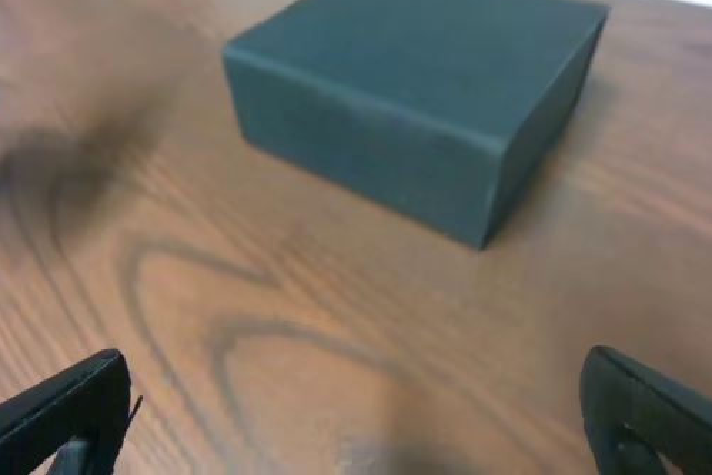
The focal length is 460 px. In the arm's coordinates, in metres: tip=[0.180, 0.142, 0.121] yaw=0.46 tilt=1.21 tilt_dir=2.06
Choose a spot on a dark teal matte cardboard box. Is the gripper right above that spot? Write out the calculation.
Dark teal matte cardboard box: at (407, 80)
Going straight down, the gripper lands: below the picture
Gap right in the picture: about 0.028 m
Gap up in the picture: about 0.200 m
Picture right, in the arm's axes = (cos(yaw), sin(yaw)) = (cos(0.46), sin(0.46)) = (0.896, 0.444)
Picture up, in the arm's axes = (-sin(yaw), cos(yaw)) = (-0.444, 0.896)
Move = gap right * picture right + gap up * picture up = 0.028 * (0.896, 0.444) + 0.200 * (-0.444, 0.896) = (-0.064, 0.192) m
Goal = tip + move = (0.180, 0.142) + (-0.064, 0.192) = (0.116, 0.334) m
Length of the move = sqrt((-0.064)^2 + 0.192^2) = 0.202 m
Lined up (within 0.02 m)? 0.202 >= 0.02, so no
